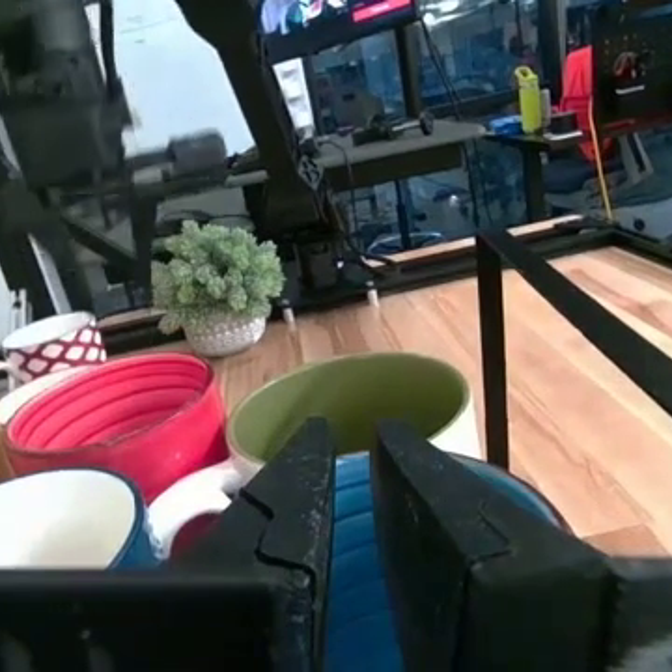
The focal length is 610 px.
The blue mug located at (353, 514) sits 7.4 centimetres from the gripper's fingertips.
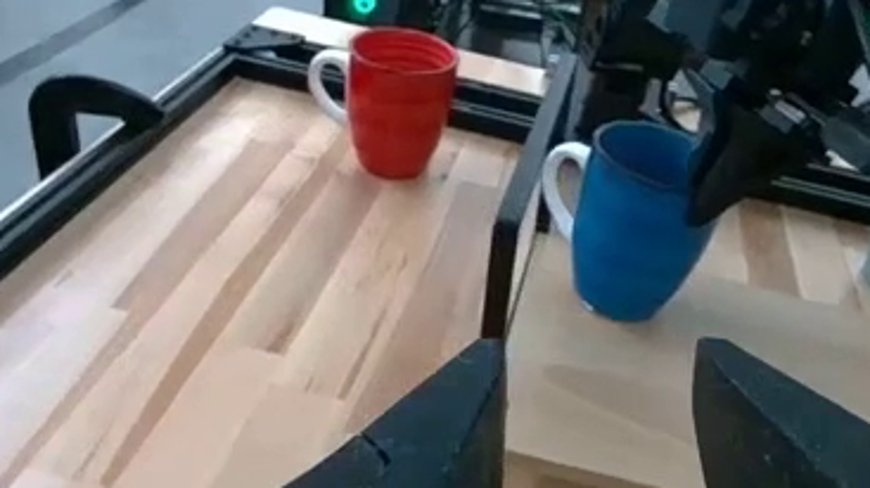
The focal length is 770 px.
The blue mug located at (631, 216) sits 33.9 centimetres from the gripper's fingertips.
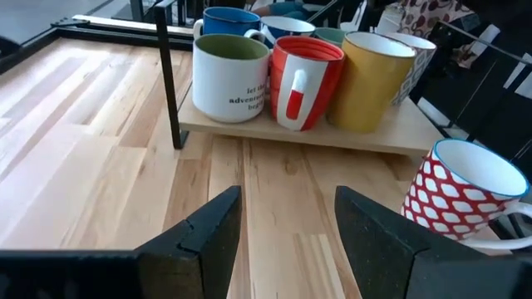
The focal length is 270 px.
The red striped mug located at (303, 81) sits 21.3 centimetres from the gripper's fingertips.
